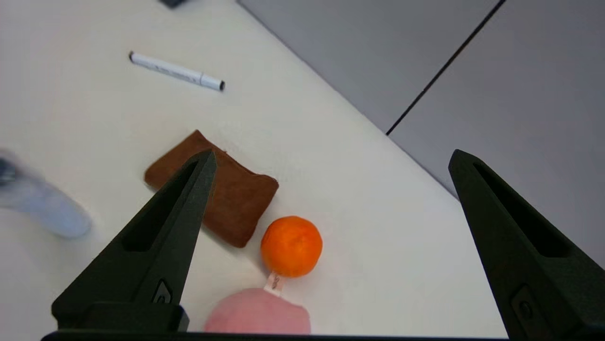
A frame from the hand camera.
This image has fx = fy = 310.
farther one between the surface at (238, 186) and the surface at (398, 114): The surface at (398, 114)
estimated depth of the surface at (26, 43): 478 millimetres
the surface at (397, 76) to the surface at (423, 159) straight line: 149 millimetres
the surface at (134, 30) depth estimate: 543 millimetres
